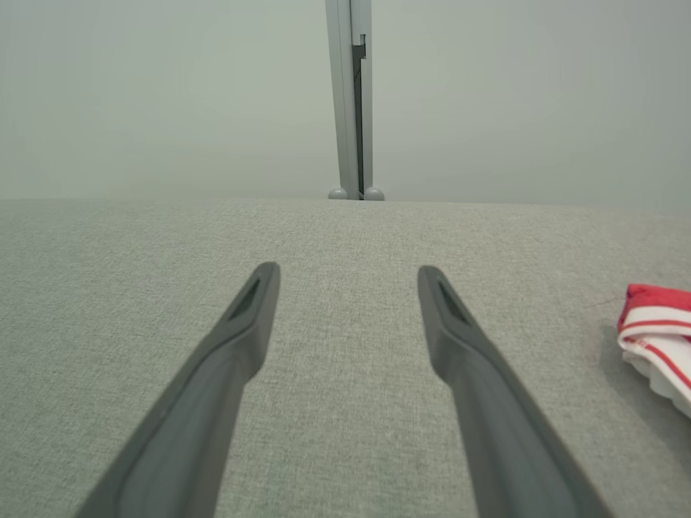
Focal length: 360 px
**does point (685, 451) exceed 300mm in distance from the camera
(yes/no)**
No

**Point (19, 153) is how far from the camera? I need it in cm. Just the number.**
77.9

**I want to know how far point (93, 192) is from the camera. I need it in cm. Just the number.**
80.1

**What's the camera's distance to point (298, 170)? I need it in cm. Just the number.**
68.3

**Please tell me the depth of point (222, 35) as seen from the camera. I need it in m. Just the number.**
0.572

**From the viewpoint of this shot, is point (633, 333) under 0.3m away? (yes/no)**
Yes

